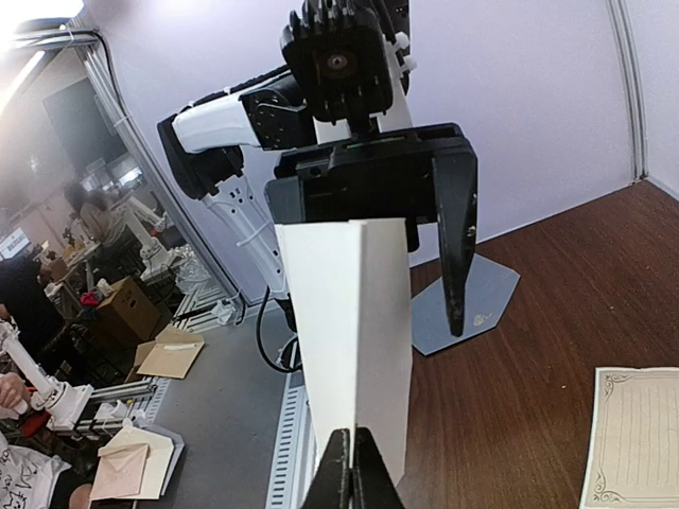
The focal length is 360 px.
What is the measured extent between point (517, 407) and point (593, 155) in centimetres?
57.8

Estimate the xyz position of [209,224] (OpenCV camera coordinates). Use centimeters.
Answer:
(-29.4, -6.0, 74.7)

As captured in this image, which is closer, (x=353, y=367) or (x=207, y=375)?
(x=353, y=367)

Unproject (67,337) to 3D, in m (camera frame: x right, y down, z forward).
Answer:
(-2.225, 0.689, 2.241)

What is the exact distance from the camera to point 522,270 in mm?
572

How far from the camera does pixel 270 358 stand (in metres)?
0.666

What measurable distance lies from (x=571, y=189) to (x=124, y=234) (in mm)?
3538

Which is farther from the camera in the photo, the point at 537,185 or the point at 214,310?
the point at 214,310

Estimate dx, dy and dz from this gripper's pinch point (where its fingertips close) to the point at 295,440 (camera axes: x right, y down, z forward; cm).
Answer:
(-7.5, 22.7, 39.2)

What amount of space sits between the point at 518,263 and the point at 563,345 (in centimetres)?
20.0

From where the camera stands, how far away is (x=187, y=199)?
2.345 ft

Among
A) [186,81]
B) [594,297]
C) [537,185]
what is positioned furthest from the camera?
[537,185]

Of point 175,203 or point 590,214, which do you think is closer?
point 590,214

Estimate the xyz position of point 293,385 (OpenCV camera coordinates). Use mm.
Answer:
(-87, 228, 584)

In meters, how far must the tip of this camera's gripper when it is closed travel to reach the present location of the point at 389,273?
0.052

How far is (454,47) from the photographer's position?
1.791 ft

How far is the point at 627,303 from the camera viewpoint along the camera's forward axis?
0.411 metres

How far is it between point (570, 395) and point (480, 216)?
435mm

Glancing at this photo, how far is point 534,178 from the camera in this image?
26.37 inches

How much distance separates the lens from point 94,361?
8.498 feet

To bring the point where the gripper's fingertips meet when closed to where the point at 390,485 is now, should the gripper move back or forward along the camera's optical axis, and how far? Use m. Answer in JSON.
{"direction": "back", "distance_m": 0.029}

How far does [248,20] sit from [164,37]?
16.7cm

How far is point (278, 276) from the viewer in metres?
0.522

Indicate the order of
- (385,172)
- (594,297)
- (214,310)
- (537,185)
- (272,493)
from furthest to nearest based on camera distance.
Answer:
(214,310), (537,185), (594,297), (272,493), (385,172)

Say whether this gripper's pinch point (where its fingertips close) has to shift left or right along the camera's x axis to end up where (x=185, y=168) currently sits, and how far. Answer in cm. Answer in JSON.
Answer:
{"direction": "left", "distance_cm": 21.1}

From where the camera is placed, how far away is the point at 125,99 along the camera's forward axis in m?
0.588

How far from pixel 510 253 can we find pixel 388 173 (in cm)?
53.5
